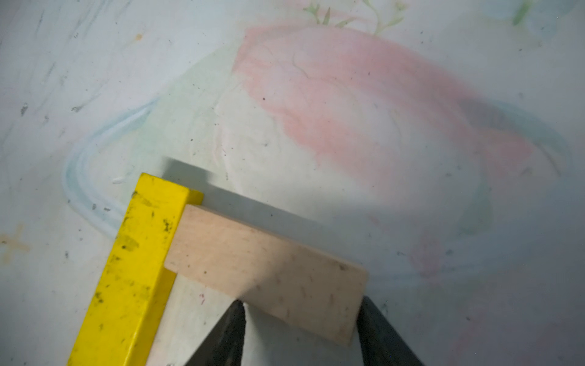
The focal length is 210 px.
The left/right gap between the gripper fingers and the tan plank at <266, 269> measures 0.5 inches to the left.
